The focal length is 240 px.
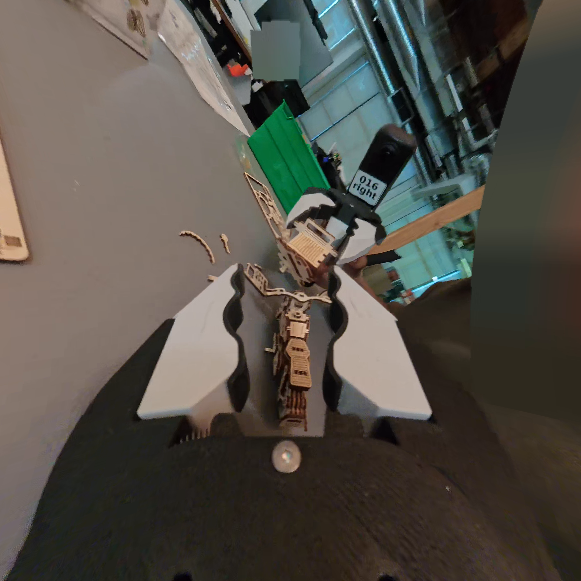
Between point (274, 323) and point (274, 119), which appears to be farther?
point (274, 119)

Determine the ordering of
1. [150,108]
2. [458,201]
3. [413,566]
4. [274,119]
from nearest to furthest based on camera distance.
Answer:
[413,566] → [150,108] → [274,119] → [458,201]

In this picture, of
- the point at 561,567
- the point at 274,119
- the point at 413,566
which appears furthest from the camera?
the point at 274,119

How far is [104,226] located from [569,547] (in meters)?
0.321

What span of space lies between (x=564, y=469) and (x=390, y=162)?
0.939ft

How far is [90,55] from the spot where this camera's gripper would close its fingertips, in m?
0.227

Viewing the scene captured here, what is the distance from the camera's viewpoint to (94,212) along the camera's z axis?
0.428ft

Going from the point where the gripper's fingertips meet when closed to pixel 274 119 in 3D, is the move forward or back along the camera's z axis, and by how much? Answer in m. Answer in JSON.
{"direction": "forward", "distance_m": 0.317}

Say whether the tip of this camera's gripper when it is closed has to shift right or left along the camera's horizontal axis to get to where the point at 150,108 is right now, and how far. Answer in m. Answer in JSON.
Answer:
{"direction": "left", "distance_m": 0.131}

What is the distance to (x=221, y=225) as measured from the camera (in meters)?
0.249

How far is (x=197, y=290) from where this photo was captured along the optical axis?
0.572 feet

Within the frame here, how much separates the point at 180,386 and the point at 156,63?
382 mm

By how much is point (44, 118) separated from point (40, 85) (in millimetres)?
25

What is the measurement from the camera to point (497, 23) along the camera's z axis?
115.69 inches

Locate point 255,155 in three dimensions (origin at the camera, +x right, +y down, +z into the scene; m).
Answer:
(-0.072, -0.280, 0.504)

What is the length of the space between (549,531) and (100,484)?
0.811ft

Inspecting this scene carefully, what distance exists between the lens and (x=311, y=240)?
18.6 centimetres

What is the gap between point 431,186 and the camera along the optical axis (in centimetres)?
475.8

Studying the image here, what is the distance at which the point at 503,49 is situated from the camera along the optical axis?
2.804 m

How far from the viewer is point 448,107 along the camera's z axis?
374.8 cm

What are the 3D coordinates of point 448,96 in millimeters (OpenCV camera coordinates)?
(2355, -2896, 3631)

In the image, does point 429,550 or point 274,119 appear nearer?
point 429,550

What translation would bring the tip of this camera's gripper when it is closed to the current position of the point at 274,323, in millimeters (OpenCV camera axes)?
(-16, 48, 102)

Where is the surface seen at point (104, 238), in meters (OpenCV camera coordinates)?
(-0.098, -0.027, 0.129)

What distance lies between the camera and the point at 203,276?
0.188 m

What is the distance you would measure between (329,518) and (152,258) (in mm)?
155

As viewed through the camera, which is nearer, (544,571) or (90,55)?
(544,571)
